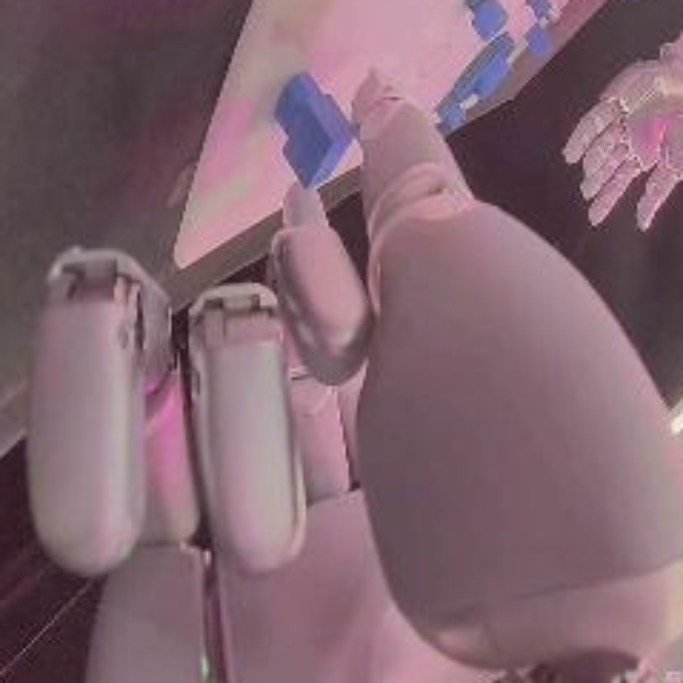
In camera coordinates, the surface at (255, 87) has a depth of 98 millimeters.
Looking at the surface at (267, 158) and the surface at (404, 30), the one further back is the surface at (267, 158).
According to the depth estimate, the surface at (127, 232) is 124 millimeters from the camera.
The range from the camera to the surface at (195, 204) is 137 millimeters.
